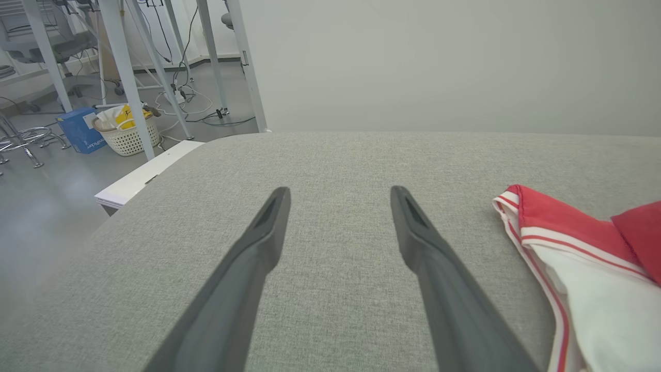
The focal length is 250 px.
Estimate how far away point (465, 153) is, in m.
0.335
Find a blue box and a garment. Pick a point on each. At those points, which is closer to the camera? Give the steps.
Blue box: pixel (77, 128), depth ~ 122.0 cm
Garment: pixel (594, 268), depth ~ 16.2 cm
Compare the depths: 16.2 < 122.0
Closer: garment
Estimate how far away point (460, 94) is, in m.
0.576
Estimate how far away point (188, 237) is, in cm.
25.5
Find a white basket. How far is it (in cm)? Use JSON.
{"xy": [127, 137], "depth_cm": 118.3}
